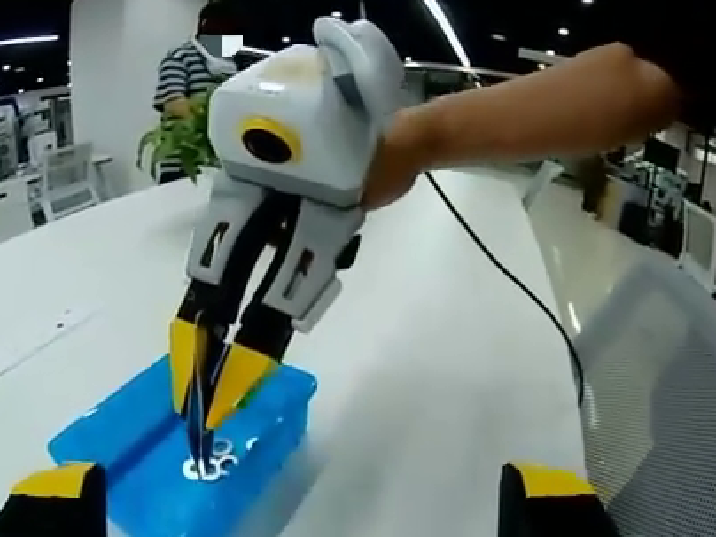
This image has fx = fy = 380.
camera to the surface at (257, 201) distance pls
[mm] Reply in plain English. Somewhere near 191 millimeters.
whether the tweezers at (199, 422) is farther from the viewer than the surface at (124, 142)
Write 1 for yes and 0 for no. 0
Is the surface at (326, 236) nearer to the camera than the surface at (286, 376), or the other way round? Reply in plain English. The surface at (326, 236).
